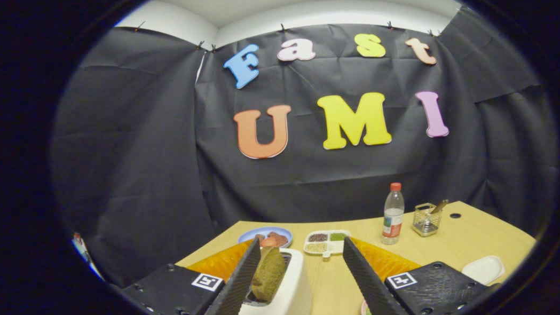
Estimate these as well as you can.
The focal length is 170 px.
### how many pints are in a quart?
two pints

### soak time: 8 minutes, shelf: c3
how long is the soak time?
the soak time is 8 minutes.

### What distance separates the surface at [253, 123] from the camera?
Looking through the camera, the surface at [253, 123] is about 91.6 cm away.

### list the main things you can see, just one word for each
letters, curtain, table, bottle, plate, tray, gripper

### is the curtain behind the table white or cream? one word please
black

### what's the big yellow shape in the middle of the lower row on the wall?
the letter m

